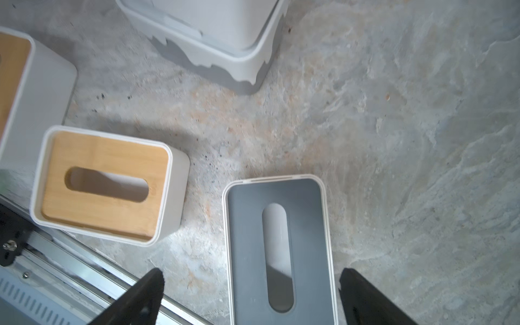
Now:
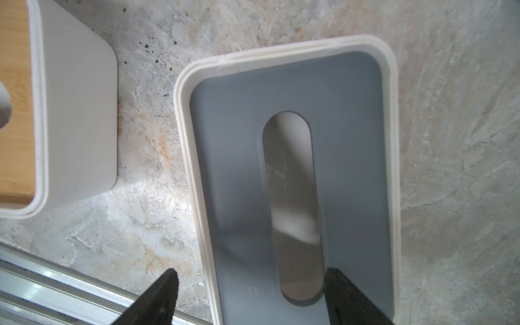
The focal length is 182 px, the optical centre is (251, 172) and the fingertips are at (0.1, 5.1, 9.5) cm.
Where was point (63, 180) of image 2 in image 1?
[162, 228]
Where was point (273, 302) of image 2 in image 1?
[265, 311]
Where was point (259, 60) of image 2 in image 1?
[262, 182]
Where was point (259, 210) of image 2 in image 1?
[258, 254]
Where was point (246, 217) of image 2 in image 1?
[252, 257]
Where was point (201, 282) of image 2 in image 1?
[221, 299]
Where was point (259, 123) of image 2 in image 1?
[261, 208]
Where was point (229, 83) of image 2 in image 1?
[247, 190]
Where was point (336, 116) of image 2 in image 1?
[299, 208]
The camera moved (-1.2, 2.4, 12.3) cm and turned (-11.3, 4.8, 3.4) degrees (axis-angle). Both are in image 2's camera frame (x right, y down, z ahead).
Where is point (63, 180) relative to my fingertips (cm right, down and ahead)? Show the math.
Match in image 1: (162, 228)
Lens distortion: small
With the camera's turn undone = (162, 228) rotated by (11.3, -4.8, -3.4) degrees = (149, 198)
Parallax in x = 149 − 63 = 86 px
Pixels from centre = 149 − 251 = -102 px
Depth = (focal length × move right − pixels from centre × move ahead) / parallax = (182 × (-1.2) − (-102) × 12.3) / 86 = (-218.4 − (-1254.6)) / 86 = 1036.2 / 86 = 12.0 cm
Right of the camera = (x − centre x) × depth / focal length = (63 − 251) × 12.0 / 182 = -12.4 cm
Down from the camera = (y − centre y) × depth / focal length = (180 − 172) × 12.0 / 182 = 0.5 cm
Offset = (right, down, depth) − fingertips = (-12.4, 0.5, 12.0) − (0.1, 5.1, 9.5) = (-12.5, -4.6, 2.5) cm
If I closed now, would that point be between the fingertips? no
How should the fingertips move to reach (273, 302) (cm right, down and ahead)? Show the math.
Match in image 1: (265, 311)
Lens distortion: small, but non-square pixels can throw off triangulation
Estimated depth ≈ 12.4 cm
Right of the camera ≈ 1.5 cm
Down from the camera ≈ 8.3 cm
Offset = (right, down, depth) − fingertips = (1.5, 8.3, 12.4) − (0.1, 5.1, 9.5) = (1.4, 3.2, 2.9) cm
If I closed now, would that point be between the fingertips? no
